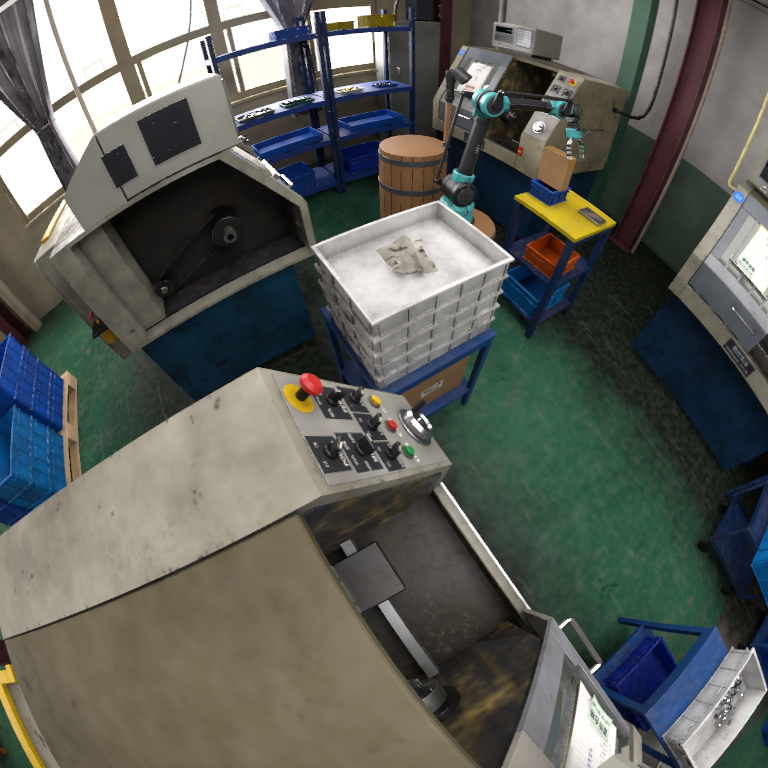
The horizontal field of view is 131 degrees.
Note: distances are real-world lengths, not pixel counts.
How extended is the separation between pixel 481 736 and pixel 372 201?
11.385 feet

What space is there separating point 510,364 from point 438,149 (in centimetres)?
131.2

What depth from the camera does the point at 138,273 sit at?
1.18m

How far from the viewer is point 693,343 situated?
1465 millimetres

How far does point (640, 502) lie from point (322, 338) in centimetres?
223.5

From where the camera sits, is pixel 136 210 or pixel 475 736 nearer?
pixel 475 736

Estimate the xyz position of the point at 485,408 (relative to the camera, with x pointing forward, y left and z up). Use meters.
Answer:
(1.838, -0.573, -0.138)

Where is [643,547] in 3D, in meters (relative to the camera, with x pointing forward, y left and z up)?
(1.364, -1.491, -0.939)

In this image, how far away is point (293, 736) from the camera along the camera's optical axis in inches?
8.70

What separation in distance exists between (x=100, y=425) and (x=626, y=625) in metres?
3.65

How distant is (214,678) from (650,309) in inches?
129.28

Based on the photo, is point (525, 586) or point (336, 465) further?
point (525, 586)

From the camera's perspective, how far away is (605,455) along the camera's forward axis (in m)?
1.65

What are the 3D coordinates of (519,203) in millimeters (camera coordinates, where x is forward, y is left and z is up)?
(1504, -717, 955)

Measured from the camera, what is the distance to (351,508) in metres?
0.50

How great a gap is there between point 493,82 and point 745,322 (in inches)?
91.75

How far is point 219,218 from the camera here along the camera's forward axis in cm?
119.7

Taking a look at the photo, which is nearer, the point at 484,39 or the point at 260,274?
the point at 260,274

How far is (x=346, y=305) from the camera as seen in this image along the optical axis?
38.40 inches

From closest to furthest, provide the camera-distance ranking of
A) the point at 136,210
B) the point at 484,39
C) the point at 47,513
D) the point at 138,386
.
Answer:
the point at 47,513 → the point at 136,210 → the point at 138,386 → the point at 484,39

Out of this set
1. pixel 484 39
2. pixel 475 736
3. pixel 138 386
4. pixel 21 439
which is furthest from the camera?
pixel 484 39

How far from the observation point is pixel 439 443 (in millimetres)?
1753

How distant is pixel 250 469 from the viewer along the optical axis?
1.261ft
